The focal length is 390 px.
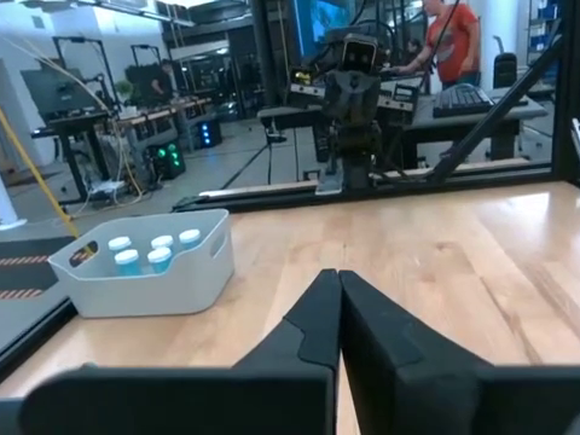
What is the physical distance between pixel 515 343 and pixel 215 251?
325 millimetres

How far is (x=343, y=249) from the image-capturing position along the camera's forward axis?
54.9 centimetres

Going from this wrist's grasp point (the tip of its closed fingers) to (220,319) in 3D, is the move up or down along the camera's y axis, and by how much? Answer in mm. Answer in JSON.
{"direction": "down", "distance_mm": 93}

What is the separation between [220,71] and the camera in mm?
4830

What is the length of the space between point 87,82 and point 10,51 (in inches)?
56.96

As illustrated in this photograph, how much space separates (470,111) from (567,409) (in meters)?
1.120

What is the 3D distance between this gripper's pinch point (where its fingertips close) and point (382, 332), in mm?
40

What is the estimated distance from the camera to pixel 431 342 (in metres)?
0.064

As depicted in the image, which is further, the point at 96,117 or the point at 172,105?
the point at 172,105

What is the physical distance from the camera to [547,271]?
41.5cm

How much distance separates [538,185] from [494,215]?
16.3 centimetres

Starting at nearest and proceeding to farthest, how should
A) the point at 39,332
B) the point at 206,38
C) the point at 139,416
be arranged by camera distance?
the point at 139,416 → the point at 39,332 → the point at 206,38

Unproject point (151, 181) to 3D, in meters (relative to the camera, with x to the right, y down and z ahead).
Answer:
(-1.487, -0.382, 4.273)

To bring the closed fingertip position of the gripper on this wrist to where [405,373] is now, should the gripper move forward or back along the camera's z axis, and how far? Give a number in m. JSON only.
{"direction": "back", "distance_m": 0.053}

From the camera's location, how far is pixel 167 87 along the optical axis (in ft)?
15.469

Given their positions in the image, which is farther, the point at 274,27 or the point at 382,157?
the point at 274,27

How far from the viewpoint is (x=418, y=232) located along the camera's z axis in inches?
22.08

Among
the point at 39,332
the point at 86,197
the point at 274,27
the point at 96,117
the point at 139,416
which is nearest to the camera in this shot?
the point at 139,416

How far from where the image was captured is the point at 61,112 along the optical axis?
144.04 inches

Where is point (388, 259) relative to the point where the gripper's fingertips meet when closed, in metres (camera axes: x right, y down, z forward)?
(0.113, 0.034, 0.393)

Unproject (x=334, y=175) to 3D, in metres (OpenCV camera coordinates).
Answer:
(0.093, -0.087, 0.819)

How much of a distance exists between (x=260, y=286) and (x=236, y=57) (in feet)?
15.781

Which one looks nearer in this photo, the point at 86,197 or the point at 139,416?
the point at 139,416

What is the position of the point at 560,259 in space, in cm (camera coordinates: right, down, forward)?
(31.1, 4.8, 43.4)

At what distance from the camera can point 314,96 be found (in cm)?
54.9

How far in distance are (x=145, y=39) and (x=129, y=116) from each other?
3.862 ft

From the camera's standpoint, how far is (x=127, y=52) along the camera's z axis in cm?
467.0
